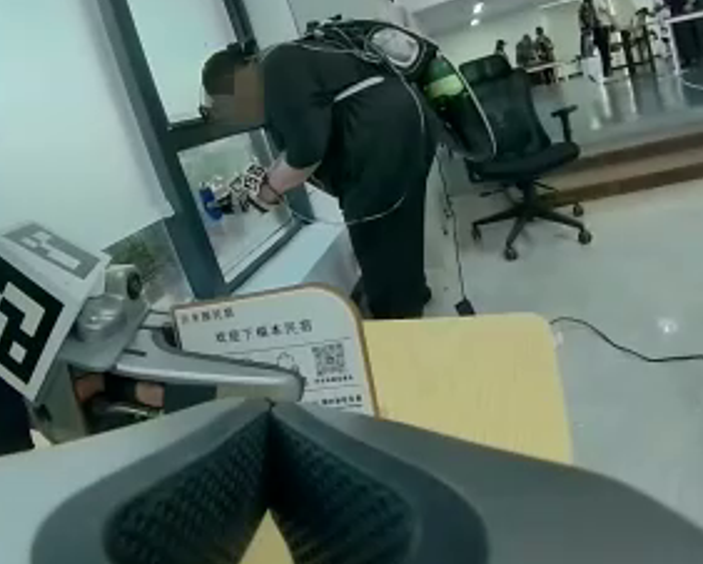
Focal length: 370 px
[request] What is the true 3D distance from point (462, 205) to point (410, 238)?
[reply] Roughly 1.39m in a straight line.
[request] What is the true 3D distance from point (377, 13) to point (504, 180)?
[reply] Roughly 1.03m in a straight line.
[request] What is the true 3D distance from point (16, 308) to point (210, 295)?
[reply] Roughly 1.21m in a straight line.
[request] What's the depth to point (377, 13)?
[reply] Its depth is about 1.55m.
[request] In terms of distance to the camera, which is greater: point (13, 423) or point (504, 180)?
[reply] That would be point (504, 180).
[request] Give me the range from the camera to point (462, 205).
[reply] Close to 2.51m.
